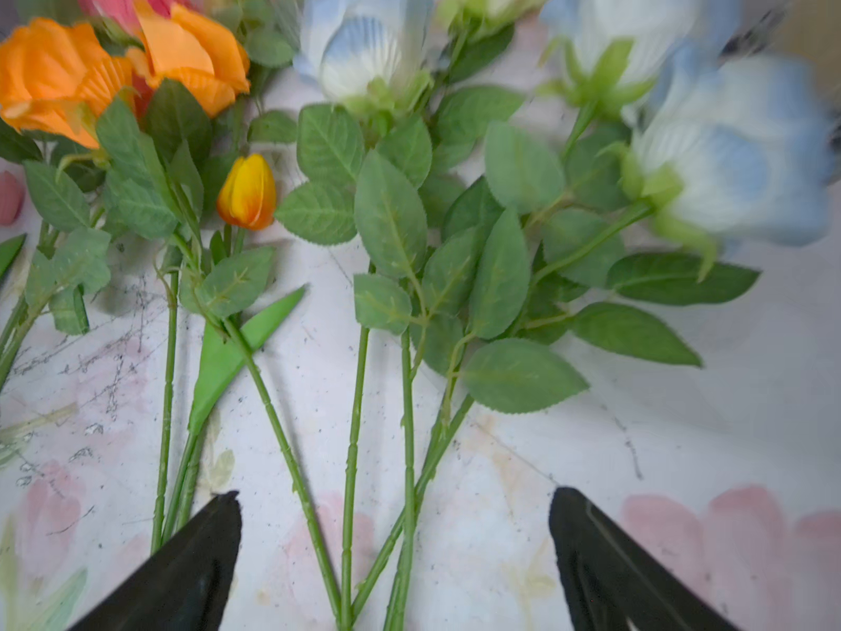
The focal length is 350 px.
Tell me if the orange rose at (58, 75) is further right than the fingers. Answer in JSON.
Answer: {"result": false}
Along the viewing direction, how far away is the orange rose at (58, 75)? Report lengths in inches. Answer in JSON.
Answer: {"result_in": 7.7}
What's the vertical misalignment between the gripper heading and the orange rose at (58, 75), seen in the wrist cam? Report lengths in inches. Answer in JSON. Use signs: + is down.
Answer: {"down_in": -4.3}
